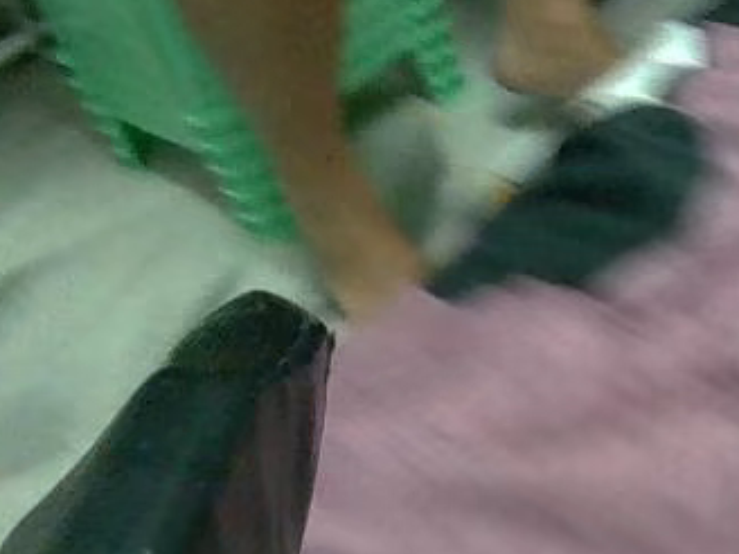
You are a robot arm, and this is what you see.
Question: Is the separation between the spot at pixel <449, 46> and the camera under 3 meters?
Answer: Yep

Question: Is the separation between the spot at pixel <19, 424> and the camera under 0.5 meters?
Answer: Nope

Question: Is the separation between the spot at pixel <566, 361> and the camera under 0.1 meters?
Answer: Nope

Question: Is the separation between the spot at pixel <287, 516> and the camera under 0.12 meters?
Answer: Yep

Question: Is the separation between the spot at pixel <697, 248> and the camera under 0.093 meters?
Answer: Nope

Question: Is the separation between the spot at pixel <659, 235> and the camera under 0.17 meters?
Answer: Nope

